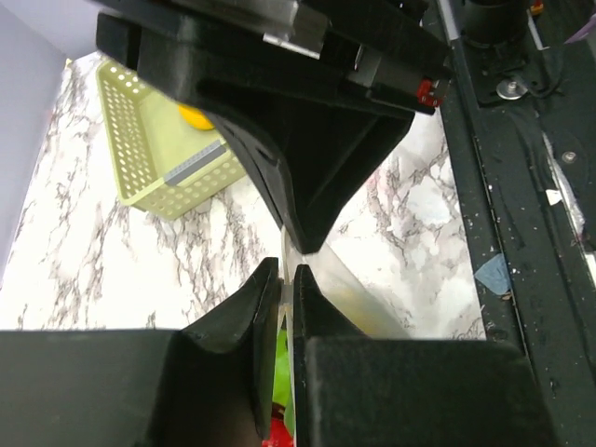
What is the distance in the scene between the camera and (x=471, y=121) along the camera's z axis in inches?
15.90

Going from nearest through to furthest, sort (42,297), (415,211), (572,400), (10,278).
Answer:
(572,400) < (415,211) < (42,297) < (10,278)

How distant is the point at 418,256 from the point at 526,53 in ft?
0.848

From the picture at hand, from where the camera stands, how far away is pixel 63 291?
535 millimetres

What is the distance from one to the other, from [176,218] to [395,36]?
0.458 m

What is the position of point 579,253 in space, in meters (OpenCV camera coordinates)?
(0.249, 0.023, 0.321)

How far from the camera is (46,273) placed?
564 millimetres

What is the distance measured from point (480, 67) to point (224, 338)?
457 mm

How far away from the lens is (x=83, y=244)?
557 millimetres

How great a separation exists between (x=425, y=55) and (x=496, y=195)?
12.04 inches

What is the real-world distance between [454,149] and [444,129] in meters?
0.027

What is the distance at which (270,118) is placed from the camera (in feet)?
0.341

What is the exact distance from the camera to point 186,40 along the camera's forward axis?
0.071 metres

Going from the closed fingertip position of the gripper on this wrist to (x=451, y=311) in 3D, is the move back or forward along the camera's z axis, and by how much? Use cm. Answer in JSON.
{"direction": "forward", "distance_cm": 19.3}

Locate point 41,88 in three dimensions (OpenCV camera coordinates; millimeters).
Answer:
(-528, -283, 735)

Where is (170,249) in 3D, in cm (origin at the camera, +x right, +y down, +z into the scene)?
(-17.5, 2.8, 49.0)

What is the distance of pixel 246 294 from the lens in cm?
10.4

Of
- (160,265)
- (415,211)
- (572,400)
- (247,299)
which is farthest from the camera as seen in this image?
(160,265)

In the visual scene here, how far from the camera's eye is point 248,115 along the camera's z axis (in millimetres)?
96

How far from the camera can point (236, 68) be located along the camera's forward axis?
79 mm

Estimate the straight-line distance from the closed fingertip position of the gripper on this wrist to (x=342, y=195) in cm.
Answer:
4.6

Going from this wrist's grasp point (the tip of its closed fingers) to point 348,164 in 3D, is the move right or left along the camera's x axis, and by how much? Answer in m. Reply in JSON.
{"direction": "right", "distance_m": 0.027}

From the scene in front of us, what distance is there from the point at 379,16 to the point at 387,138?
6.8 centimetres

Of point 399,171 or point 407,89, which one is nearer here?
point 407,89

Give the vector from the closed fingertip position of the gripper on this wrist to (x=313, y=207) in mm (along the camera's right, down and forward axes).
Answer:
(12, -28, 8)

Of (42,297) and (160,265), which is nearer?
(160,265)

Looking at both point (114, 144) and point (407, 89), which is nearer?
point (407, 89)
